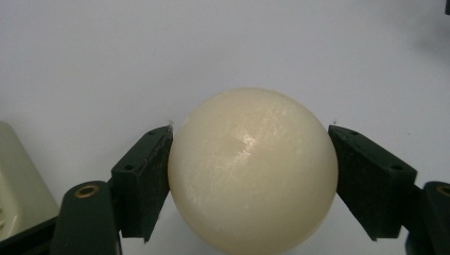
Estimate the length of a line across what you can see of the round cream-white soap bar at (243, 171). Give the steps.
Physical size ≈ 6.0 cm
Edges: (169, 171), (336, 171)
Size in pixels = 336 - 169 = 167 px
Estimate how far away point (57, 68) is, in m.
0.20
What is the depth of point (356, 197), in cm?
8.0
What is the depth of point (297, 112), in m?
0.09
